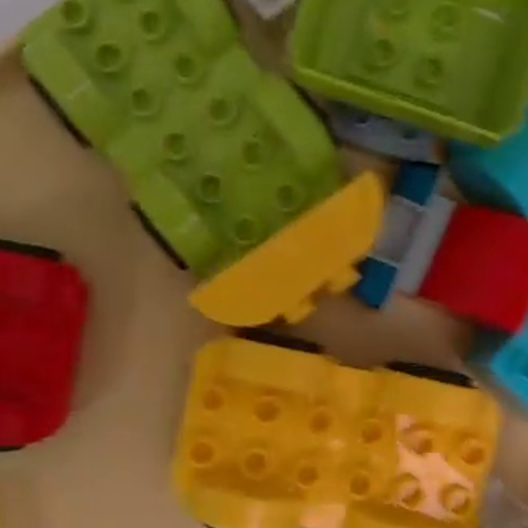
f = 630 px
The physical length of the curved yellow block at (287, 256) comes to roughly 56 millimeters.
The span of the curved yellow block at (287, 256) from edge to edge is 21 millimeters.
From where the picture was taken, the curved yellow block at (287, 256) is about 178 millimeters away.
